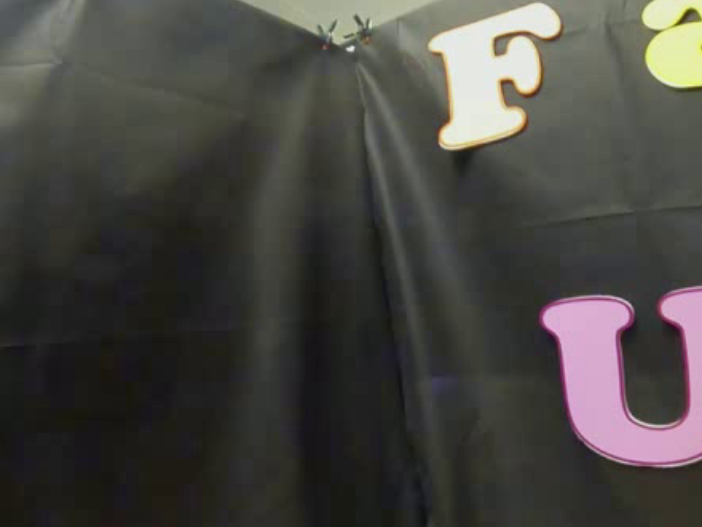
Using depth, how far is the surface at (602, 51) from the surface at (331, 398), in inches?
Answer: About 32.6 inches, straight-line.
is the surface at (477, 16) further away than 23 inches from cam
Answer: yes
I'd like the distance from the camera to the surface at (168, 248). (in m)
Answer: Looks like 0.653 metres.
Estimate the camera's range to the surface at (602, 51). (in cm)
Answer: Approximately 75.5 centimetres.
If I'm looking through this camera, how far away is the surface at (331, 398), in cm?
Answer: Its depth is about 79.5 centimetres.
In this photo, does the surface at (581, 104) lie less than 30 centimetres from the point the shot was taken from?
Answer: no
